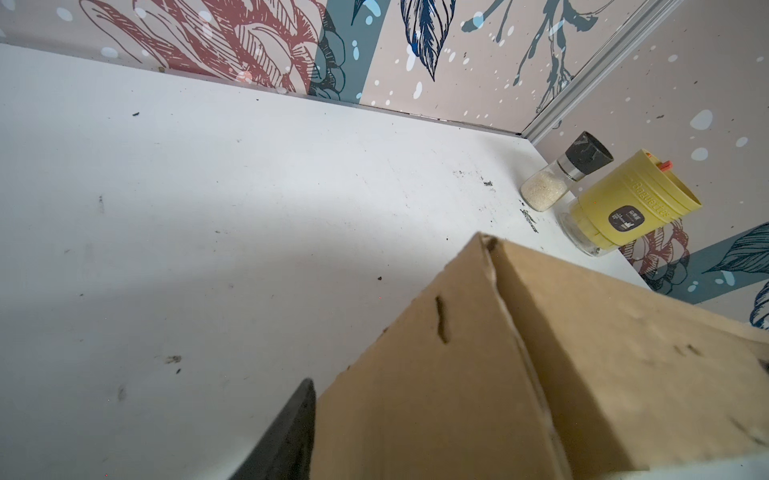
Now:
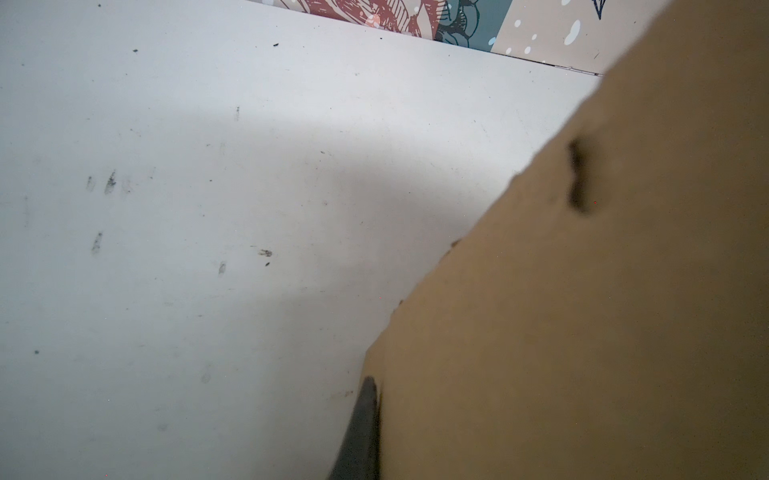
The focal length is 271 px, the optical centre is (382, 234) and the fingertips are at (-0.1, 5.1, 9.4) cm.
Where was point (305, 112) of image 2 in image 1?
[189, 190]
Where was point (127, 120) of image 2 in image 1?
out of view
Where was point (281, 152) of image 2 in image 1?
[169, 241]
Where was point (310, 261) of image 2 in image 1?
[226, 350]
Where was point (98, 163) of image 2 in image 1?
out of view
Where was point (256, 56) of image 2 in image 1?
[114, 129]
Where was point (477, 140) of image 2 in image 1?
[361, 192]
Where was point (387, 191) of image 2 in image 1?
[291, 257]
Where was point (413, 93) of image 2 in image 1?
[298, 154]
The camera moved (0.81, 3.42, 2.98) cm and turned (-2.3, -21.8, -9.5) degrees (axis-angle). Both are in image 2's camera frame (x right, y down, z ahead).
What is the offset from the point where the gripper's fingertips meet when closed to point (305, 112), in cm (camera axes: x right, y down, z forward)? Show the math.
Match in image 1: (189, 190)
Lens distortion: small, but non-square pixels can throw off triangulation
Depth ≈ 22.2 cm
Right of the camera ≈ -6.4 cm
Down from the camera ≈ -9.3 cm
From the fingertips = (right, down, depth) − fingertips = (-6.4, -9.3, 22.2) − (-0.1, 5.1, 9.4) = (-6.3, -14.4, 12.8) cm
Between the fingers? no
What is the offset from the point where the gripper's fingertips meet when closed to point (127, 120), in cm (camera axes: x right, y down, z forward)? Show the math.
Match in image 1: out of view, so can't triangulate
Depth ≈ 18.0 cm
Right of the camera ≈ -17.1 cm
Down from the camera ≈ -7.1 cm
From the fingertips = (right, down, depth) − fingertips = (-17.1, -7.1, 18.0) − (-0.1, 5.1, 9.4) = (-17.0, -12.2, 8.6) cm
Between the fingers? no
